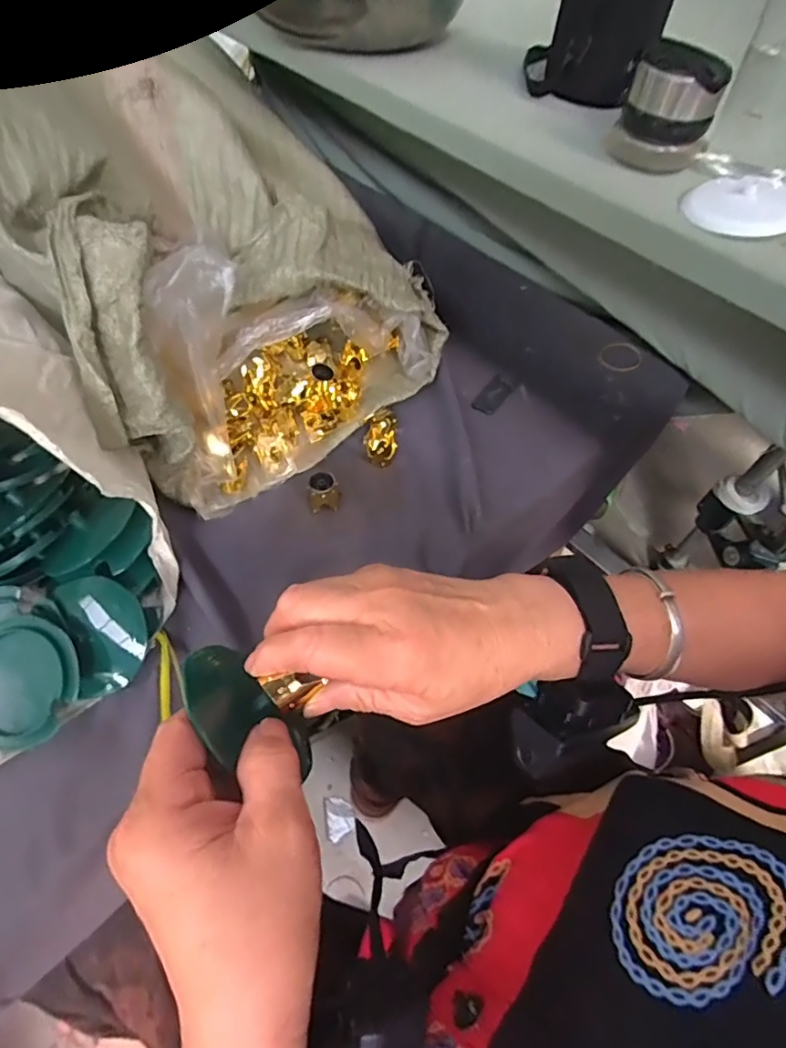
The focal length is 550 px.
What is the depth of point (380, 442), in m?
0.466
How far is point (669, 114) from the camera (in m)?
0.369
